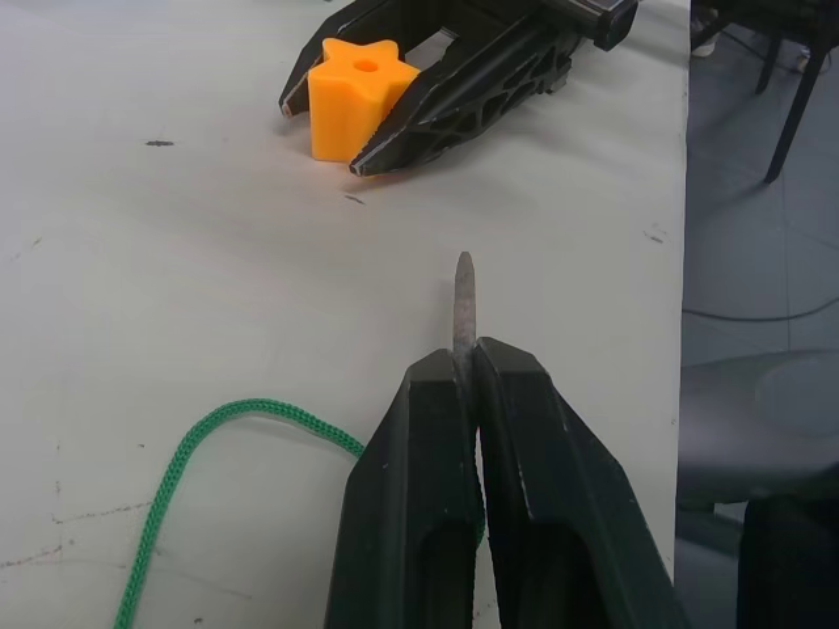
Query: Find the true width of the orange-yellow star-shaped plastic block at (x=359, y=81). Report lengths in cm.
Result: approx. 2.4 cm
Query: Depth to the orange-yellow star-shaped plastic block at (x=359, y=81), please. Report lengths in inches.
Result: approx. 5.7 in
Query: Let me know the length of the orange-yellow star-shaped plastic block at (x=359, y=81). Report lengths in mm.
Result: approx. 36 mm
